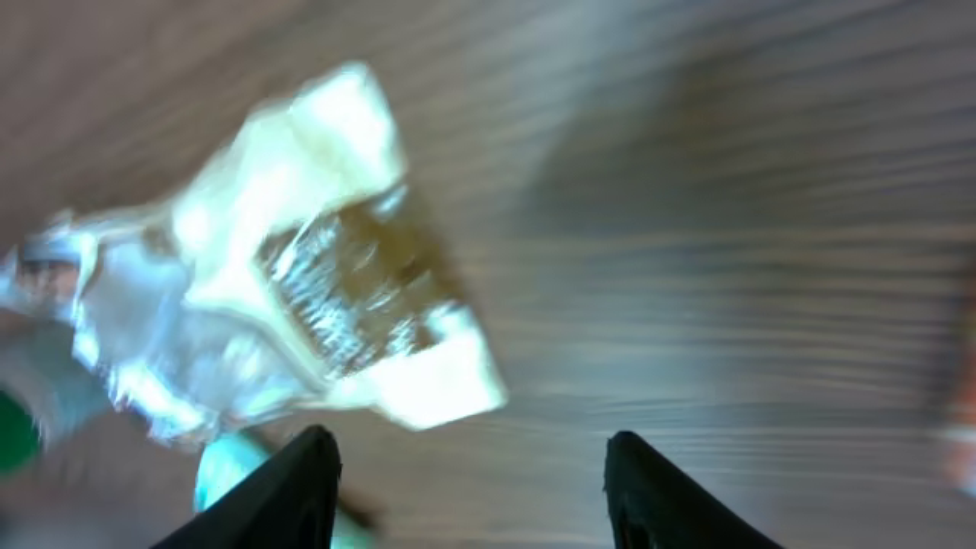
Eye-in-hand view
Prompt: Sideways move to line up with the packet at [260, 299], please. Tell me briefly.
Response: Roughly 9.3cm left for the packet.

Prompt: How far past the fingertips, in the pointing direction, is the packet? Tell me briefly.
Response: 10.8cm from the fingertips.

